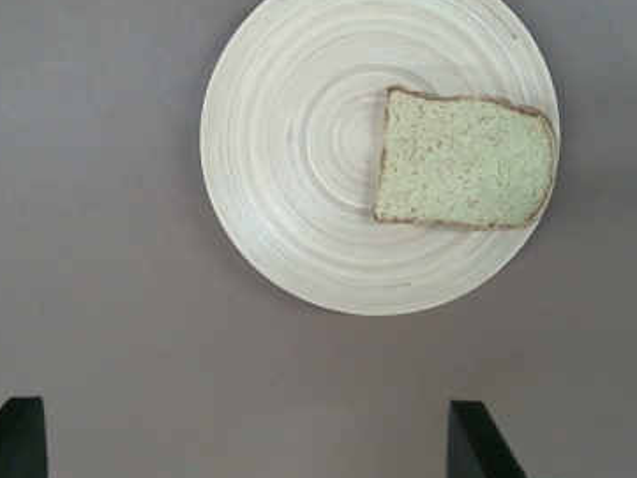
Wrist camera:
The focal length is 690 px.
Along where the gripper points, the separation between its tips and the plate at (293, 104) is 17.3 in.
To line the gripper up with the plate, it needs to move 0.5 in to the right.
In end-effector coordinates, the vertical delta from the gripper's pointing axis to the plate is 3.6 in up.
